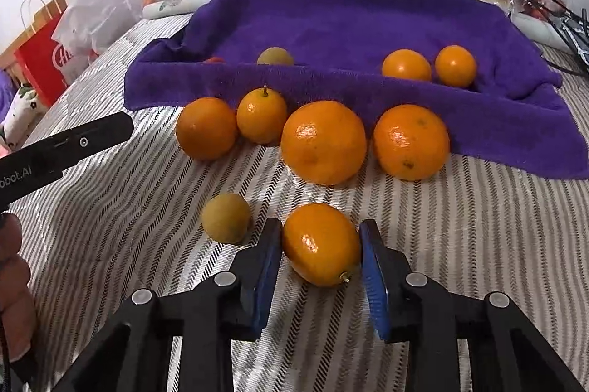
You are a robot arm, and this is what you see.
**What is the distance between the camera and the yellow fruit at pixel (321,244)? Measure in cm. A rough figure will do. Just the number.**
10

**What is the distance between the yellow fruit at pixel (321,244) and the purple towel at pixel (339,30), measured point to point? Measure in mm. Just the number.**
230

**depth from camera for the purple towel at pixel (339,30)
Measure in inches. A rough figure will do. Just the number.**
10

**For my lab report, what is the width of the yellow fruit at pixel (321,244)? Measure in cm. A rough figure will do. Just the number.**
3

